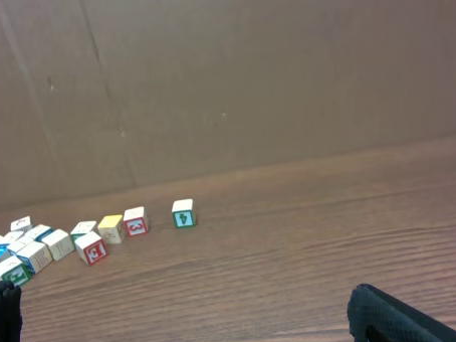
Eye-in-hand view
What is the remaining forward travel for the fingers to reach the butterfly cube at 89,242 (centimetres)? Roughly 29.1 cm.
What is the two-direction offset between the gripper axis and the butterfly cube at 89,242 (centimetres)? Aligning the claw with the butterfly cube at 89,242 in the tool frame takes 14.1 cm to the left and 18.9 cm down.
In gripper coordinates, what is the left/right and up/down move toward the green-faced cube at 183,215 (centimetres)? It's 1.6 cm to the left and 17.4 cm down in the gripper's frame.
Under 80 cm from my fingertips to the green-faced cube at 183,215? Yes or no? Yes
